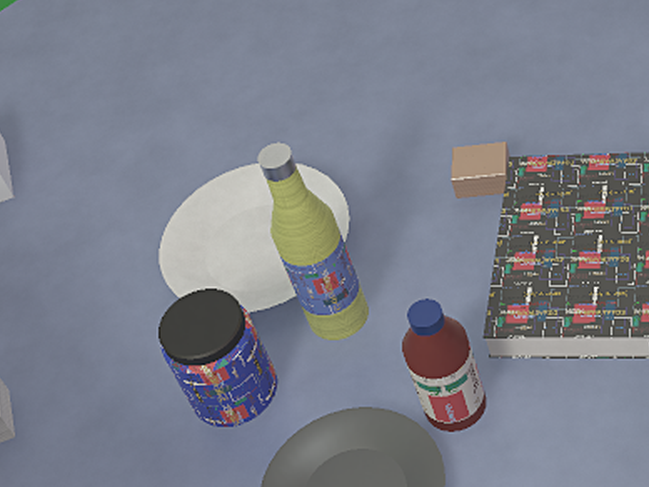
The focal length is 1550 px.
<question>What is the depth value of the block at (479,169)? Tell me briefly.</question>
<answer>About 5.1ft from the camera.</answer>
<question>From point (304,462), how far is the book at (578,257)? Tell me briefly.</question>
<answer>About 1.0ft, straight-line.</answer>
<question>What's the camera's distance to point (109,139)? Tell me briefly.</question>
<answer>Close to 5.8ft.</answer>
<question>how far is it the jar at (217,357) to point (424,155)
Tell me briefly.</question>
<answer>About 1.2ft, straight-line.</answer>
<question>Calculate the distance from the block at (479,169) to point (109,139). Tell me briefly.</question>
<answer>My estimate is 1.5ft.</answer>
